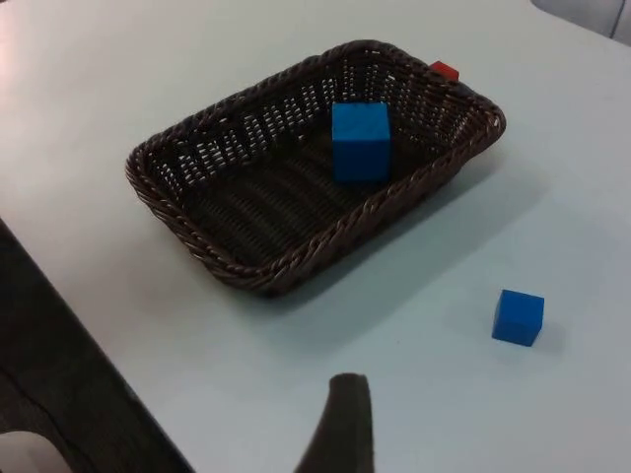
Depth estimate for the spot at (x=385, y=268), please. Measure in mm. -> Depth: 494 mm.
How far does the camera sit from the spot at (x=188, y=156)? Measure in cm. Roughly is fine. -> Roughly 53 cm.
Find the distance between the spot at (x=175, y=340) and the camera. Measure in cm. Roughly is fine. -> Roughly 45 cm.
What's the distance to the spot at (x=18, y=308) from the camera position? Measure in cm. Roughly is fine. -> The camera is 143 cm from the spot at (x=18, y=308).
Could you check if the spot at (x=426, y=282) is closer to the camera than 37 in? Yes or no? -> Yes.
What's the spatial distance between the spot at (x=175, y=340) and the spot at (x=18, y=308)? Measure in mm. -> Roughly 1143 mm in a straight line.
